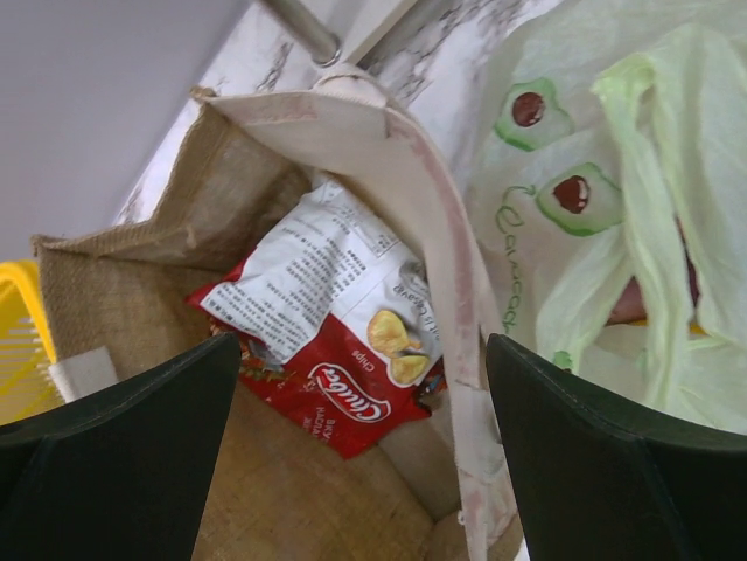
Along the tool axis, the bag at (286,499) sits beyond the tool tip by 1.5 cm.
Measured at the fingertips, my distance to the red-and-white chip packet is 18.4 cm.
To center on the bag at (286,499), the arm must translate left.
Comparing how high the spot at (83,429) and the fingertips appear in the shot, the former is lower.
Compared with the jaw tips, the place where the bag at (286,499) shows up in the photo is lower.
